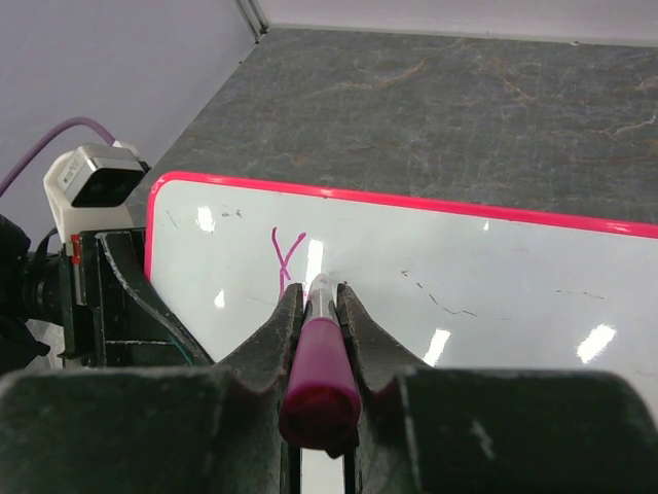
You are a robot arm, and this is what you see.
depth of the purple marker @ (319,354)
(in mm) Digits only.

83

Estimate how far from the lens the surface at (223,151) is. (in mm) Digits only.

607

Which one is deeper in the image, the board @ (463,278) or the surface at (227,168)?

surface at (227,168)

distance camera the surface at (541,315)
(in mm) Digits only.

188

